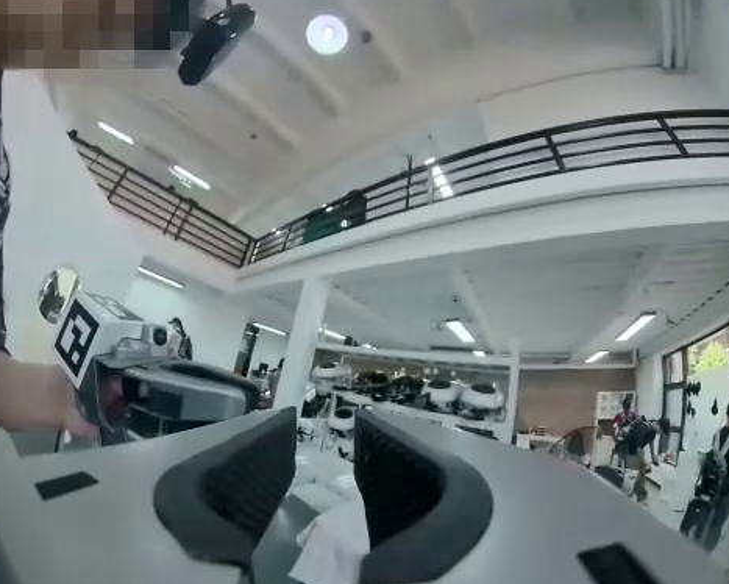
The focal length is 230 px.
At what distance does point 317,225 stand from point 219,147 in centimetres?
445.1

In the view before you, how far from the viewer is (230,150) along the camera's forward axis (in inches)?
205.98

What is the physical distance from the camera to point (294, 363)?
8.268 feet

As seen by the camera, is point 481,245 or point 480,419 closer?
point 480,419

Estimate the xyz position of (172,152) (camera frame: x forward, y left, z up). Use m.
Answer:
(4.994, 5.494, 4.248)

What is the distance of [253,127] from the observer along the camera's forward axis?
15.309ft

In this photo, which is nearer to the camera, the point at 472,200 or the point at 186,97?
the point at 472,200

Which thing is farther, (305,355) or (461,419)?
(305,355)

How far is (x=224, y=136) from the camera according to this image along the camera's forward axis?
4810 mm

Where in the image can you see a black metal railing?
(562,153)

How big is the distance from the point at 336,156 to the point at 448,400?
431.0 cm

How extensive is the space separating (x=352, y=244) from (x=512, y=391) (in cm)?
202.2

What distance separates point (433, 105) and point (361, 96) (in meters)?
2.078

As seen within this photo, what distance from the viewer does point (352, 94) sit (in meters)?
4.181

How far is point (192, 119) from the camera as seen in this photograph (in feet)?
13.826

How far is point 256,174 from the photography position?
19.754ft

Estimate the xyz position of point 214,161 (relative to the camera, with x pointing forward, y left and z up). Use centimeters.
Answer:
(550.0, 421.5, 386.4)

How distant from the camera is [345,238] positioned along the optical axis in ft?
8.666
